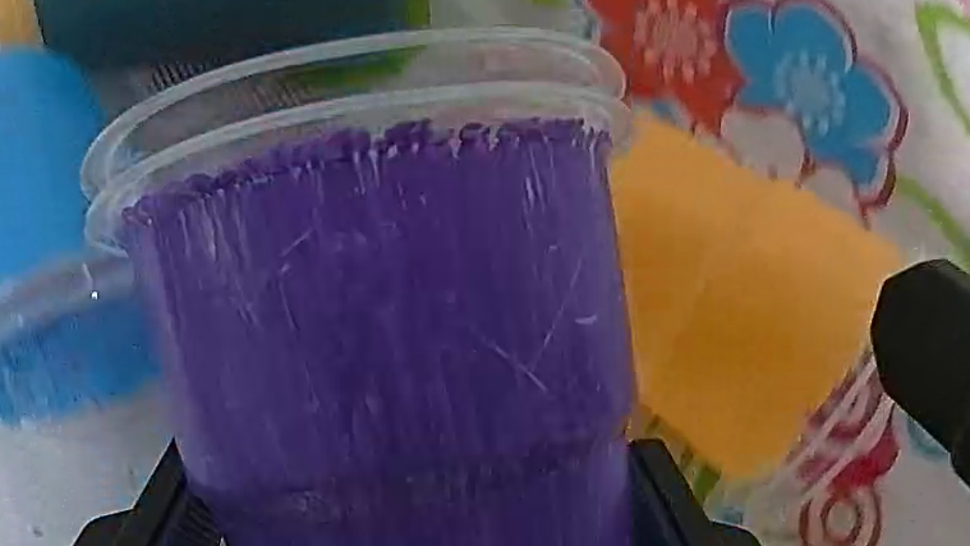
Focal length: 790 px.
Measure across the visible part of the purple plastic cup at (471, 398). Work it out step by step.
True span ≈ 5.4 cm
Edges: (174, 408), (633, 393)
Span in the image = √((633 − 174)² + (408 − 393)²) = 459 px
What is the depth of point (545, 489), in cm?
8.2
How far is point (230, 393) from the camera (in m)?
0.082
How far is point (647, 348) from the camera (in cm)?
16.2
